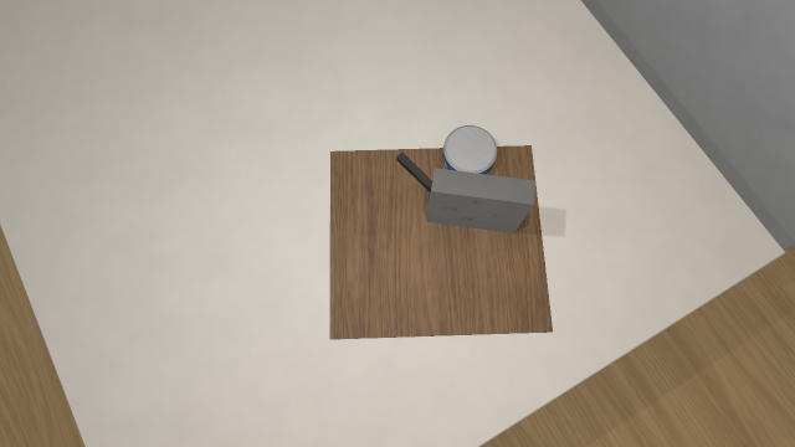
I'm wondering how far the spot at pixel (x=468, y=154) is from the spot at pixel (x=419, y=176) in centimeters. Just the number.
8.6
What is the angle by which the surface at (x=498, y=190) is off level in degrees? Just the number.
0
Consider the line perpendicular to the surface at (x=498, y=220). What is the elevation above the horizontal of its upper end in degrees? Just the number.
0
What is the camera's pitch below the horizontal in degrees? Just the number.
72
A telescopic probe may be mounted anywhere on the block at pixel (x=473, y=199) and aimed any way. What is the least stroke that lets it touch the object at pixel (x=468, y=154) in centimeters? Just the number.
4.3
